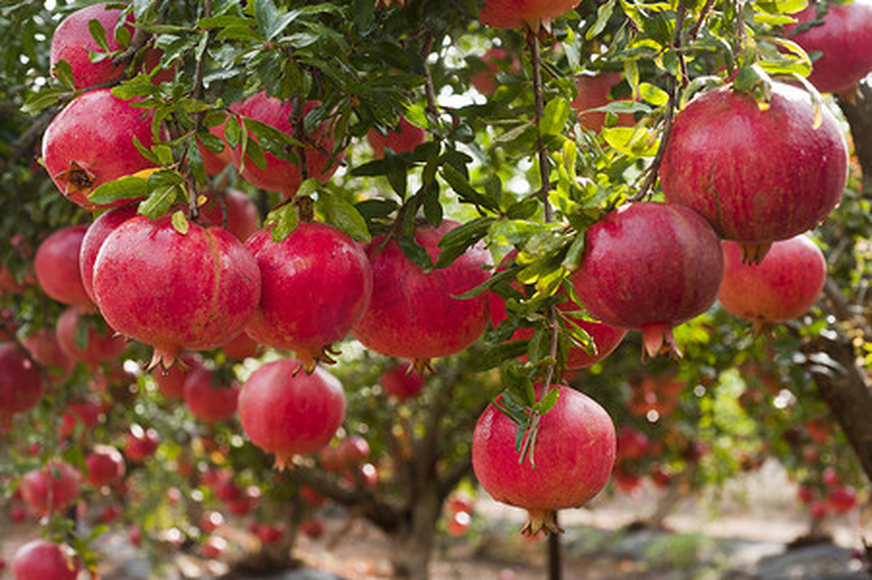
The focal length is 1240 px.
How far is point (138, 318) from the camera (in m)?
0.750
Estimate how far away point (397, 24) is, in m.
0.914
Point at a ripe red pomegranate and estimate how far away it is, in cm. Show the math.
Location: (756, 165)
Endpoints: (664, 155), (845, 176)
Size in the image = sqrt((845 - 664)^2 + (176 - 155)^2) = 182 px
Physical size ≈ 10.4 cm
Distance = focal length * physical size / size in the image = 1240 * 10.4 / 182 = 70.9 cm
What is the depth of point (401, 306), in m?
0.852
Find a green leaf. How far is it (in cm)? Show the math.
Location: (120, 190)
Endpoints: (87, 198), (147, 182)
Size in the image = sqrt((147 - 87)^2 + (198 - 182)^2) = 62 px
Physical size ≈ 3.8 cm
Distance = focal length * physical size / size in the image = 1240 * 3.8 / 62 = 76.0 cm
